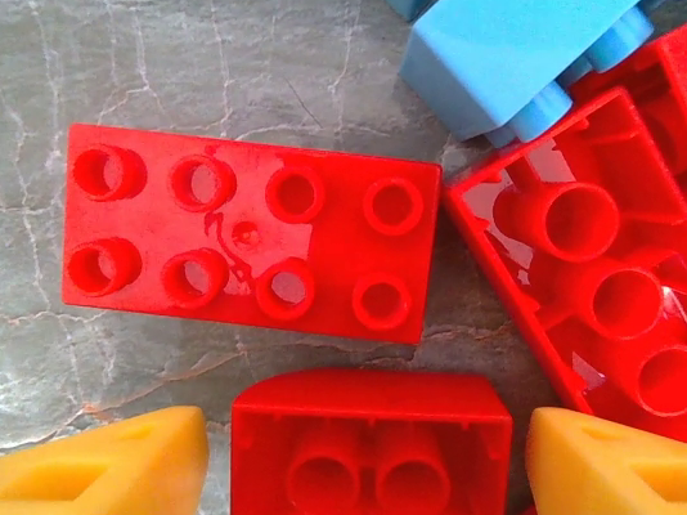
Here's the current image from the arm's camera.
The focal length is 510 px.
Relative to the light blue brick at [547, 10], the red studded plastic brick at [227, 231] is on the left in the image.
Sliding the light blue brick at [547, 10] over to the red studded plastic brick at [227, 231] would move it in the image in this vertical direction: down.
